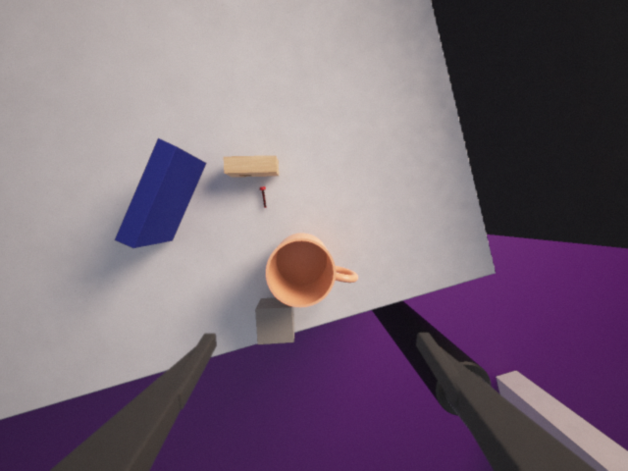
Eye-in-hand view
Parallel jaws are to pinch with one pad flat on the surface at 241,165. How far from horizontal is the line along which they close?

about 90°

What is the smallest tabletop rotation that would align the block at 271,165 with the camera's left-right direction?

about 2°

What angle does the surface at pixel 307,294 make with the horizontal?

about 90°

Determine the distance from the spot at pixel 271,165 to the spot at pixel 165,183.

about 13cm

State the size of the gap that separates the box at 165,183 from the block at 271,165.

about 3cm

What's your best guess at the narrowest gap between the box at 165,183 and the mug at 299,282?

about 15cm

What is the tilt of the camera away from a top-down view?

about 5°

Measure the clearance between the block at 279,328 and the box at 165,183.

about 16cm

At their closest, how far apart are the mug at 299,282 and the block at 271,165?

about 9cm

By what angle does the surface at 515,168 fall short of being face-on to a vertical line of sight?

about 90°

